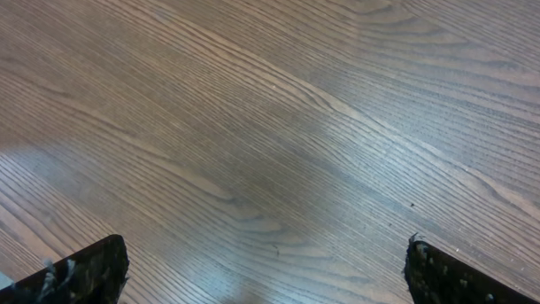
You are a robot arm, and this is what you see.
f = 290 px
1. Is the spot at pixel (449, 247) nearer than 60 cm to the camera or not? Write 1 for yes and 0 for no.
1
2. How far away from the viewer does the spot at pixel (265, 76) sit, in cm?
Maybe 34.6 cm.
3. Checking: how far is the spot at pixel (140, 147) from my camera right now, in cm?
36.8 cm from the camera.
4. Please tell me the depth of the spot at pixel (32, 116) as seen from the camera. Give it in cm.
Maybe 39.3 cm.
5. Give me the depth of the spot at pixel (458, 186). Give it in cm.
31.2 cm or so.
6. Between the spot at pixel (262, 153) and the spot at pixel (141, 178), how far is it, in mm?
About 161 mm, straight-line.
